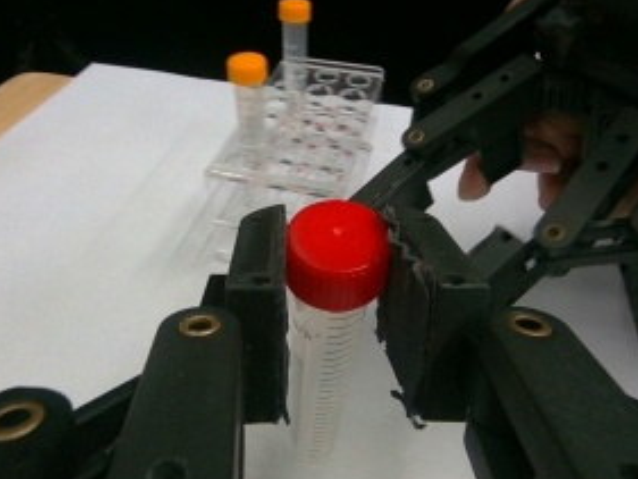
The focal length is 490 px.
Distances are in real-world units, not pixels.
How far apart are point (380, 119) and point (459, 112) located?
29.8 centimetres

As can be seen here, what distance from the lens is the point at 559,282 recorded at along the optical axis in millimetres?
327

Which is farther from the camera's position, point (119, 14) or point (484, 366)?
point (119, 14)

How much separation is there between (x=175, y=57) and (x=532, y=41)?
1091 mm

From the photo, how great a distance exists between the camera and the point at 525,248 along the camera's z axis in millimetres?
138

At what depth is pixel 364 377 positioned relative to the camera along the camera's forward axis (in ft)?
0.880

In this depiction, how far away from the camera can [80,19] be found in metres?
1.215

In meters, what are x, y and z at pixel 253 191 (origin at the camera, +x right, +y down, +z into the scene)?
(-0.038, -0.027, 0.279)

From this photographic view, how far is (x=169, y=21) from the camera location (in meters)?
1.066

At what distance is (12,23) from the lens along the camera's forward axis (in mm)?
1205

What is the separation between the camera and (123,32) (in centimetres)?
116.7

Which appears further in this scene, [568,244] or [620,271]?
[620,271]

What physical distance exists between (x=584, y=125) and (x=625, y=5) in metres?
0.038

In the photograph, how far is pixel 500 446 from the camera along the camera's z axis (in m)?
0.069

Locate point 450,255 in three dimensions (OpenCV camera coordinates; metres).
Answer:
(0.021, 0.003, 0.081)

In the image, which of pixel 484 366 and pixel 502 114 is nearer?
pixel 484 366

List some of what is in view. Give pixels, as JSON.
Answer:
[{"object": "clear plastic rack", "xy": [300, 128]}, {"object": "red cap", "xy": [337, 257]}]

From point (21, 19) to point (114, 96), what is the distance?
3.364ft
